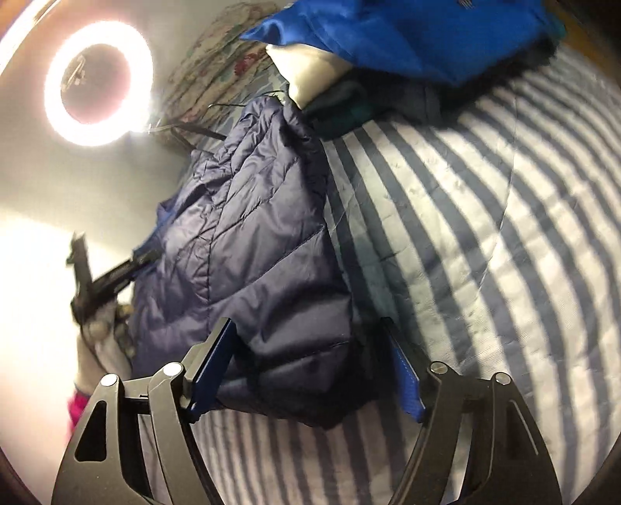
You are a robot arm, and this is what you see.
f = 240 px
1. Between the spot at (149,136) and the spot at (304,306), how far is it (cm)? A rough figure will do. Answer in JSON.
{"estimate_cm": 122}
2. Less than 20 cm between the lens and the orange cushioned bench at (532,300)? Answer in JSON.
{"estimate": null}
